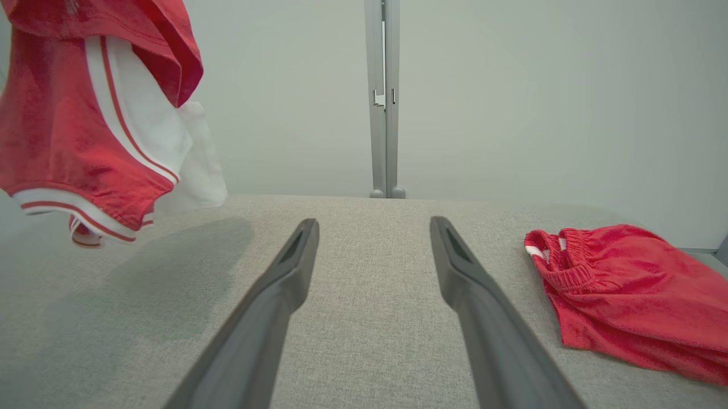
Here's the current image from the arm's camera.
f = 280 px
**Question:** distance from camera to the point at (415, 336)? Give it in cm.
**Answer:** 23.3cm.

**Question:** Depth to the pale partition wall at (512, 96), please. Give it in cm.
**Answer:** 62.0cm.

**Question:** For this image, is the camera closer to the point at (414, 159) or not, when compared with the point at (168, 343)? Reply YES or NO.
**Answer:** NO.

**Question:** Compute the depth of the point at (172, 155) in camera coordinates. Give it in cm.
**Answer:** 23.2cm.

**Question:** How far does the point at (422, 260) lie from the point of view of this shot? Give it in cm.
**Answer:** 31.4cm.

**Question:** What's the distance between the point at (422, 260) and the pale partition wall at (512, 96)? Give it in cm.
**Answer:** 50.9cm.

